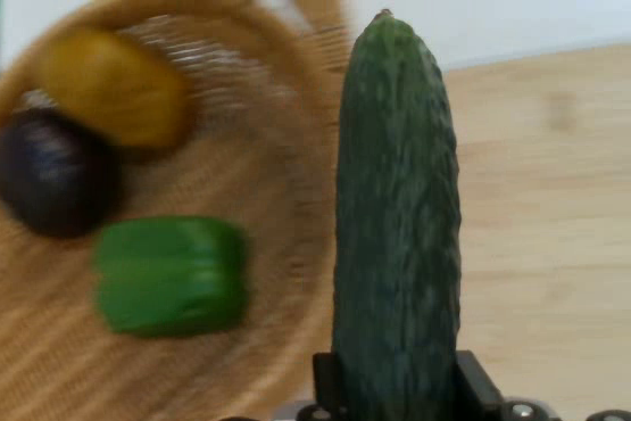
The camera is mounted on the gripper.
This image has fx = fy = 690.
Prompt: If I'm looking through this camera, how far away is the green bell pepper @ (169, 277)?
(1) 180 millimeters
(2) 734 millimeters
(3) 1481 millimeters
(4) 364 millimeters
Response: 4

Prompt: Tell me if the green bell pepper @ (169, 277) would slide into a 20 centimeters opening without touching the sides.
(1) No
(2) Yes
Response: 2

